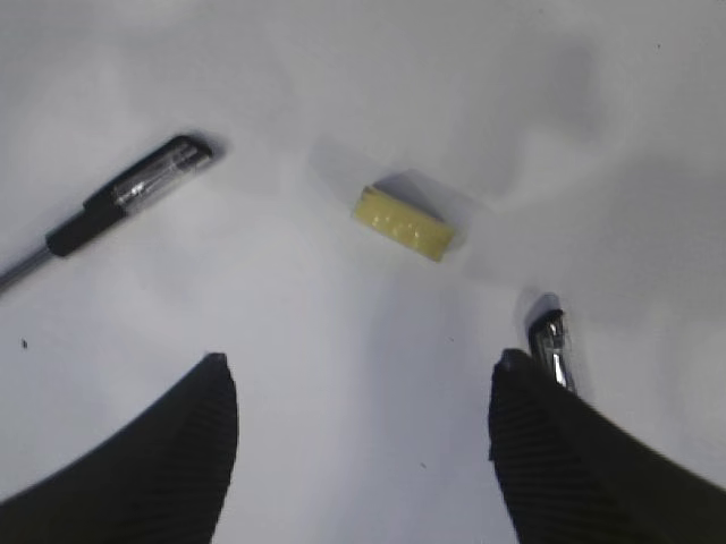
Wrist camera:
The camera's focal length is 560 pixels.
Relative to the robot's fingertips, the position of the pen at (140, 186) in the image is higher.
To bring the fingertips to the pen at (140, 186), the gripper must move 7.6 cm left, 1.2 cm up and 9.2 cm forward.
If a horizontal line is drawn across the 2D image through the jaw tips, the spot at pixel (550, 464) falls below it.
